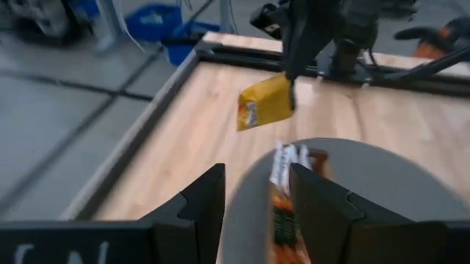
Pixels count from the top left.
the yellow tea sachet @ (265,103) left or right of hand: right
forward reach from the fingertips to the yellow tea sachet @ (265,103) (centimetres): 15.1
